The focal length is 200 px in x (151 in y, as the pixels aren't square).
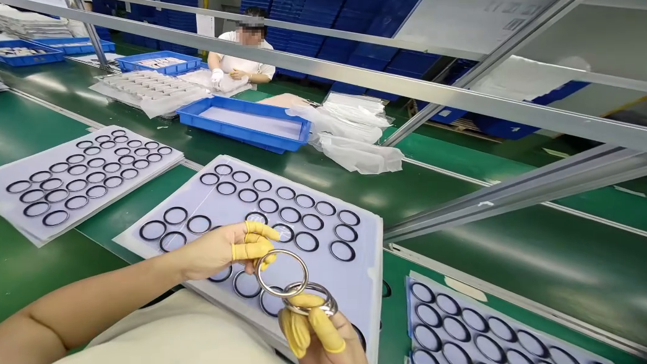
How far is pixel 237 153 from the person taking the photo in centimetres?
93.6

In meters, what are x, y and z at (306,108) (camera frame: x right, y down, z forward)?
(-0.063, -0.444, 0.912)

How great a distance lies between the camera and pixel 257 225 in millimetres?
249

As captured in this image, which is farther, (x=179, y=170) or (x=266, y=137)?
(x=266, y=137)

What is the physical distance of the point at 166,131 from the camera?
2.570 ft

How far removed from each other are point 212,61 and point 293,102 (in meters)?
0.67

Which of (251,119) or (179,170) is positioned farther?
(251,119)

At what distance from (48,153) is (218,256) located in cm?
84.9

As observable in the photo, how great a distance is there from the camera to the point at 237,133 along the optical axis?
0.72m

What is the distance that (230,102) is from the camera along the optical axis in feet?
2.94

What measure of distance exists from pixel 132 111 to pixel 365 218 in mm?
1221

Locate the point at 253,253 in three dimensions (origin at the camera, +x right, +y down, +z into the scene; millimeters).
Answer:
(-74, 106, 220)

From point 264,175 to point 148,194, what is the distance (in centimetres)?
40.2

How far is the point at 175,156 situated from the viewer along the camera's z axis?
0.59m

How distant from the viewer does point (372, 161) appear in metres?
1.04

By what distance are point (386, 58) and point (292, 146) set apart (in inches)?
118.07

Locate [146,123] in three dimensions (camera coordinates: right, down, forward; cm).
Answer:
(-86.6, -39.6, 72.7)

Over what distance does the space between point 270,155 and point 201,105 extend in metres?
0.49

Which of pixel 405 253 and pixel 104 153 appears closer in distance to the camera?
pixel 104 153

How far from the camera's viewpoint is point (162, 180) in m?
0.55

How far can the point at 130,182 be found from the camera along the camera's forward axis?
0.45 meters
